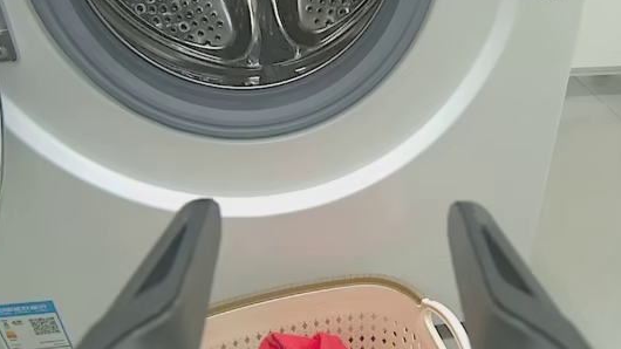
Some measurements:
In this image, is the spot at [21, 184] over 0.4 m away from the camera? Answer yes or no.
Yes

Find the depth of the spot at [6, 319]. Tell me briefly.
Roughly 0.590 m.

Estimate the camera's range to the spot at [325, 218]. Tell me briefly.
Close to 0.554 m.

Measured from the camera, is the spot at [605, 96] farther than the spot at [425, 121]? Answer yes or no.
Yes

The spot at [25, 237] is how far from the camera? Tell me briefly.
About 0.536 m from the camera.

